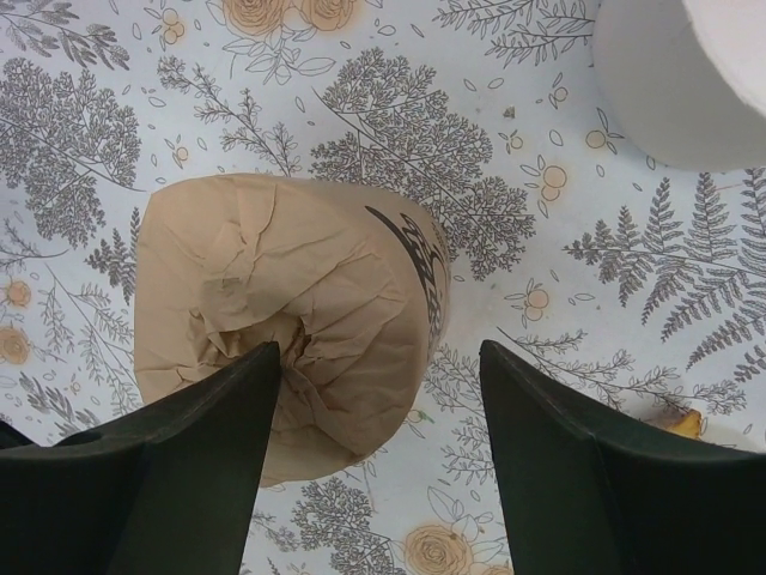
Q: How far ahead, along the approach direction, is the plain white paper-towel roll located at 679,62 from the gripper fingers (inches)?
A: Something like 2.2 in.
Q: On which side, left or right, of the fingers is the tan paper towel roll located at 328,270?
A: Pretty sure it's left.
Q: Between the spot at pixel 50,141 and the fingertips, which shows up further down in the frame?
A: In the frame, the fingertips appear further down.
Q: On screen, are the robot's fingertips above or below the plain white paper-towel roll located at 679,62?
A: The robot's fingertips appear below the plain white paper-towel roll located at 679,62 in the frame.
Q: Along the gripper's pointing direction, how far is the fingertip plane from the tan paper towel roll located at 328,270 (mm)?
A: Approximately 14 mm.
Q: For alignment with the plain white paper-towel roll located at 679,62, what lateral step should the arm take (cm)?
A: My estimate is 8.7 cm right.
